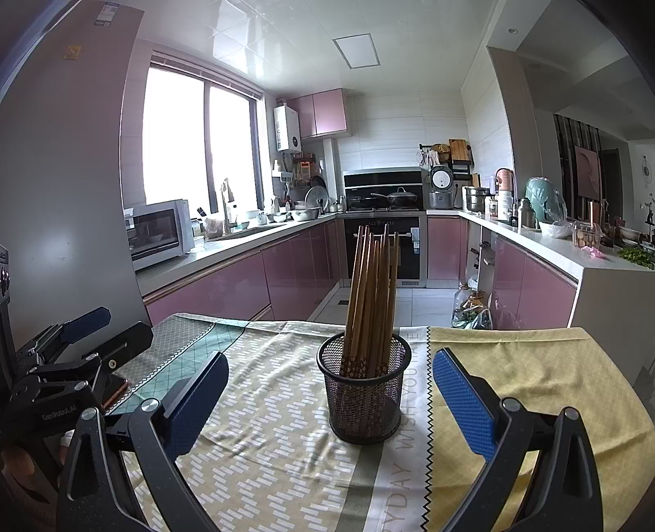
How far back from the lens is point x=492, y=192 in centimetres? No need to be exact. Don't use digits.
one hundred sixty centimetres
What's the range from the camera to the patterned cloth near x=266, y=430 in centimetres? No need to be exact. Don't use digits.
twenty-five centimetres
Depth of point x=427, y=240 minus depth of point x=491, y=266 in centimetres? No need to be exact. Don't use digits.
seventy-nine centimetres
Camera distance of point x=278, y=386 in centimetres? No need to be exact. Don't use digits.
thirty-three centimetres
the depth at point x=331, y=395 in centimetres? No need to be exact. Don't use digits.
twenty-two centimetres
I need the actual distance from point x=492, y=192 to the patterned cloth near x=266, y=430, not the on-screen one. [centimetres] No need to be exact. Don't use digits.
two hundred twelve centimetres
